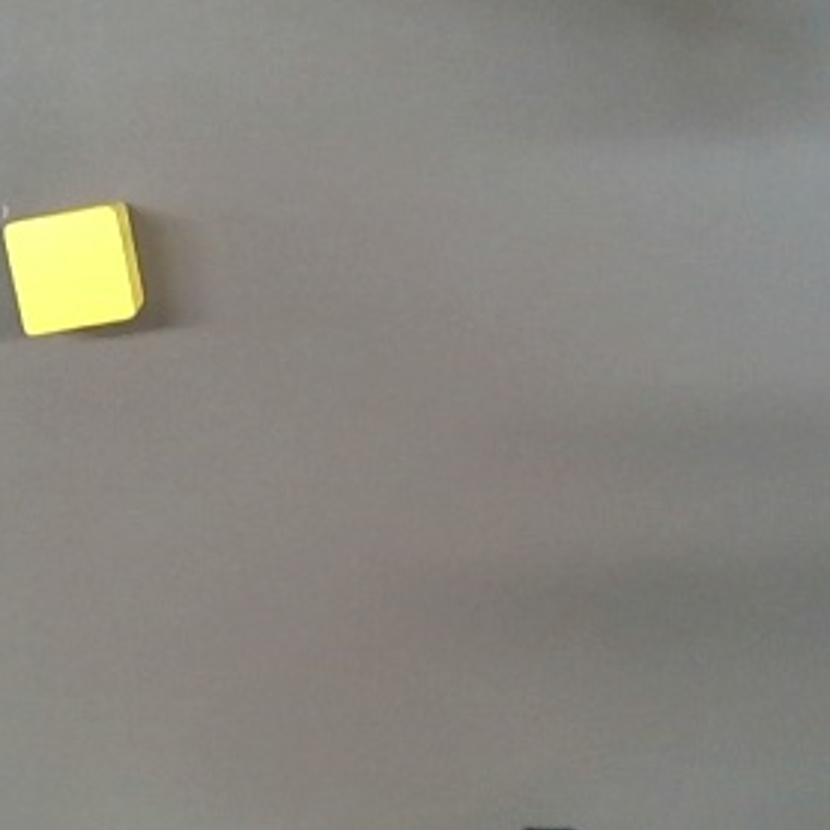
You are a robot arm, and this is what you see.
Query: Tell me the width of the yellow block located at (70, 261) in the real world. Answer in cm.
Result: 5.2
